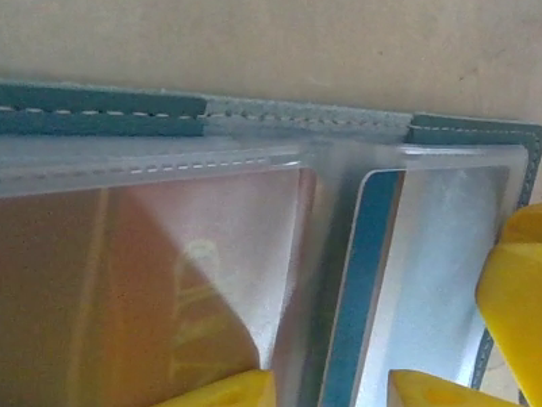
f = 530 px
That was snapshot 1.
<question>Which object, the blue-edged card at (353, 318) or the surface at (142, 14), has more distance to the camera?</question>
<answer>The blue-edged card at (353, 318) is farther.</answer>
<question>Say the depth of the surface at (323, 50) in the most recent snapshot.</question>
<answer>8.6 cm from the camera.</answer>
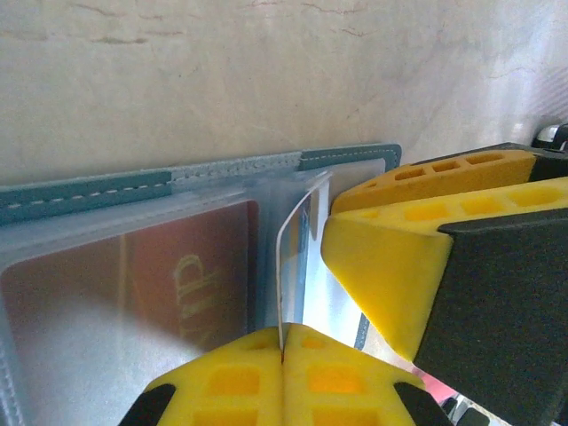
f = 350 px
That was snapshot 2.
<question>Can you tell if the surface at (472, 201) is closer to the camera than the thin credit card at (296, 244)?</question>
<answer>Yes.</answer>
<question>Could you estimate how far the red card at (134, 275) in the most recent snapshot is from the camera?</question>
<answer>The red card at (134, 275) in the most recent snapshot sits about 7.3 cm away.</answer>
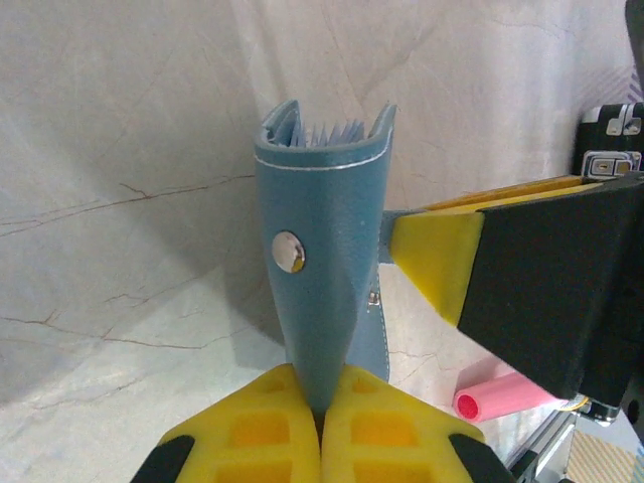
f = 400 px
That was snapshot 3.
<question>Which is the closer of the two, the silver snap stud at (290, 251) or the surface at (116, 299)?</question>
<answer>The silver snap stud at (290, 251), I think.</answer>
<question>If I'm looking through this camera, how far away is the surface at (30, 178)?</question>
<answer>Maybe 8.9 cm.</answer>
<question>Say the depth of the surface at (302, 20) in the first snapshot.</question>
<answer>8.2 cm from the camera.</answer>
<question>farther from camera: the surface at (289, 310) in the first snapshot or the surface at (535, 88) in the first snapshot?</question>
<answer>The surface at (535, 88) in the first snapshot sits farther back.</answer>
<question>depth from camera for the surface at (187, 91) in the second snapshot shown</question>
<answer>I'd estimate 7.5 cm.</answer>
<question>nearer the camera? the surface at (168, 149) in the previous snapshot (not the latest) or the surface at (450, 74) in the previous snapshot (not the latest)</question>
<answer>Closer: the surface at (168, 149) in the previous snapshot (not the latest)</answer>
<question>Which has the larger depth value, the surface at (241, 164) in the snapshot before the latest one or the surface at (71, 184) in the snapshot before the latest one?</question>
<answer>Probably the surface at (241, 164) in the snapshot before the latest one.</answer>
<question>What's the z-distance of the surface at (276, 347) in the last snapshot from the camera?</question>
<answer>Maybe 14.9 cm.</answer>
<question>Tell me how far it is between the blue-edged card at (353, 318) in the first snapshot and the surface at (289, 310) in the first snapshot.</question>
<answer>The distance is about 1.8 cm.</answer>
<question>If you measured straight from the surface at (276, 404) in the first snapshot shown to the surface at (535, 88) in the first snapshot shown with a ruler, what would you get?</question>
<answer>About 10.1 cm, straight-line.</answer>
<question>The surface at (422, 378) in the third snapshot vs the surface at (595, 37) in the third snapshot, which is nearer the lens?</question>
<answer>The surface at (422, 378) in the third snapshot.</answer>
